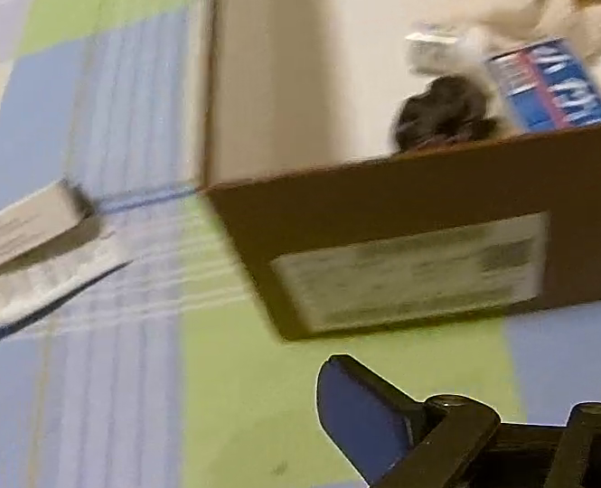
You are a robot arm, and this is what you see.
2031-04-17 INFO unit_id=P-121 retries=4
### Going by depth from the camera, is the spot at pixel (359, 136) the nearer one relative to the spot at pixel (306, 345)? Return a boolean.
False

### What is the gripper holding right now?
Nothing

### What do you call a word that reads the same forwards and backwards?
A palindrome

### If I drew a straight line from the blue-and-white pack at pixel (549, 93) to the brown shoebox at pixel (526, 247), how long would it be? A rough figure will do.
11cm

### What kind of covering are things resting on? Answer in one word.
Cloth

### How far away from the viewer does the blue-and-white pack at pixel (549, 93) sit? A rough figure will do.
32cm

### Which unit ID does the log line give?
The log line gives the unit ID P-121.

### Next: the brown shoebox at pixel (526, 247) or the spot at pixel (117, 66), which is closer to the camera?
The brown shoebox at pixel (526, 247)

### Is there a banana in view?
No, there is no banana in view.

